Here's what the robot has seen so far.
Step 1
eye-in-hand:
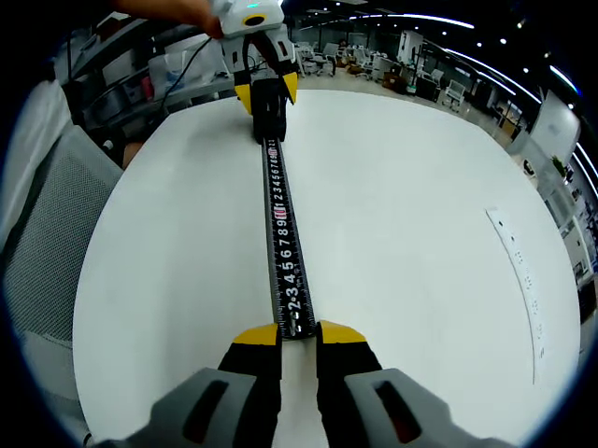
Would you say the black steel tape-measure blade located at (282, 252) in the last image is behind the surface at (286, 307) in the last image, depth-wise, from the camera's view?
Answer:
yep
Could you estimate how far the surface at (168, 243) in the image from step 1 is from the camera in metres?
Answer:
about 0.159 m
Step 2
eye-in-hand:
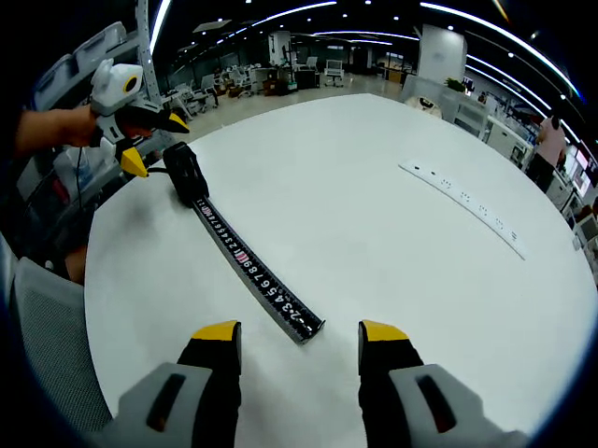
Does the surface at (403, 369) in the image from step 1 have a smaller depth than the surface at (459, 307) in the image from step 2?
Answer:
yep
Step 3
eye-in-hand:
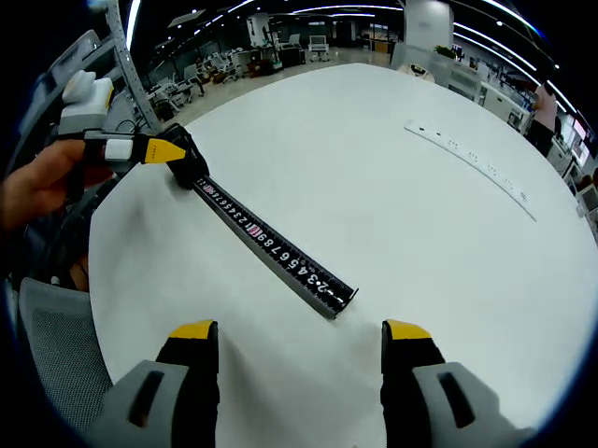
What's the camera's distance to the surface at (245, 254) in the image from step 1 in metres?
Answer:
about 0.157 m
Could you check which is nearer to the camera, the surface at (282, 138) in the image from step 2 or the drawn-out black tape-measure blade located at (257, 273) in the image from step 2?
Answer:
the drawn-out black tape-measure blade located at (257, 273) in the image from step 2
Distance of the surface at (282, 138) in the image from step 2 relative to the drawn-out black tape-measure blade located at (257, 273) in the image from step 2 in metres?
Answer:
about 0.313 m
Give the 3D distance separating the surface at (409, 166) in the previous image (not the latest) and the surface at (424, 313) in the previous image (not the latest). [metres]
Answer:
about 0.263 m
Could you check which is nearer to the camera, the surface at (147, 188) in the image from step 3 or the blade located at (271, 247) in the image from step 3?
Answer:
the blade located at (271, 247) in the image from step 3
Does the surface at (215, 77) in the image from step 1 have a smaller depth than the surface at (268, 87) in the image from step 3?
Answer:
nope
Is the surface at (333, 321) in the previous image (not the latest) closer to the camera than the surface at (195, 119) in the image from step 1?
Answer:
yep
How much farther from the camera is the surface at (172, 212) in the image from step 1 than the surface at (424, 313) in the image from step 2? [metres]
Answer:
0.028 m
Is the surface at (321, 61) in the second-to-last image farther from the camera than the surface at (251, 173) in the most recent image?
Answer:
yep
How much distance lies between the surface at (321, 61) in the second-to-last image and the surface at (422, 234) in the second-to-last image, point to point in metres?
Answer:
about 6.562 m
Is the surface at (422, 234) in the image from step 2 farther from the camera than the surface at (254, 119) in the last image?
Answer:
nope
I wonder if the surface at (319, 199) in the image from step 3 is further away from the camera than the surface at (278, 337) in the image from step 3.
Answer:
yep
